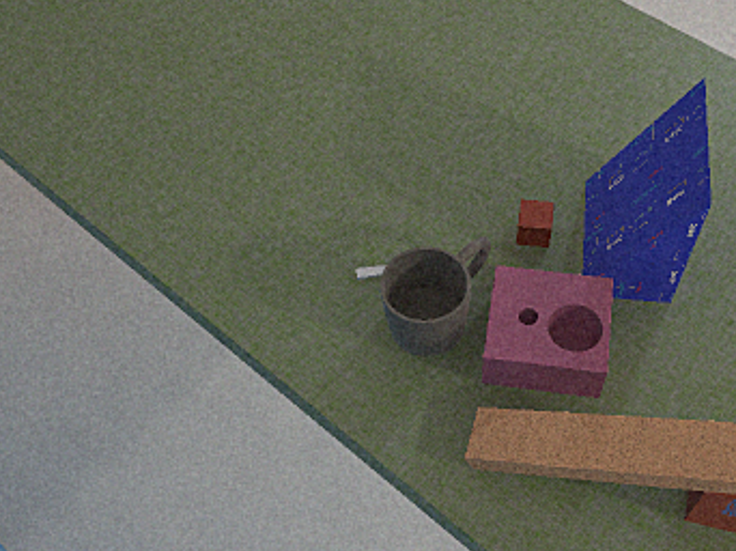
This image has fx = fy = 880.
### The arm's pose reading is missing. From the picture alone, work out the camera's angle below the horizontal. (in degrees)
56°

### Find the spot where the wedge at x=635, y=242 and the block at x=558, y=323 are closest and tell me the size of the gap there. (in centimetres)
1 cm

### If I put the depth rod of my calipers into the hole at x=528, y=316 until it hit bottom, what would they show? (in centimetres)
2 cm

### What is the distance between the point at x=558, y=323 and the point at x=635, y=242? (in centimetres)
9 cm

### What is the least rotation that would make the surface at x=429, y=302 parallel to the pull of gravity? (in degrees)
90°

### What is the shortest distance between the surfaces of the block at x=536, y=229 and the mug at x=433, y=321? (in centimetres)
3 cm

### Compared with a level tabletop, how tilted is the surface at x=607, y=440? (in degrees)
22°

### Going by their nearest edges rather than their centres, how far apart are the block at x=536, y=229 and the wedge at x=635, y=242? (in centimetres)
3 cm

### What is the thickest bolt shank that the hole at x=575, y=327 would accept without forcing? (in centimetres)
4 cm

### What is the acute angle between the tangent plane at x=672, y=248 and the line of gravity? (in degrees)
0°

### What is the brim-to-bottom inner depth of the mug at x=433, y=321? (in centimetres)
5 cm

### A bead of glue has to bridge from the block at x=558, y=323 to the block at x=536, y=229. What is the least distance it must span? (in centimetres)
5 cm

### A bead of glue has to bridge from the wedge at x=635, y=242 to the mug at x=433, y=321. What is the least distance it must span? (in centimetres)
9 cm

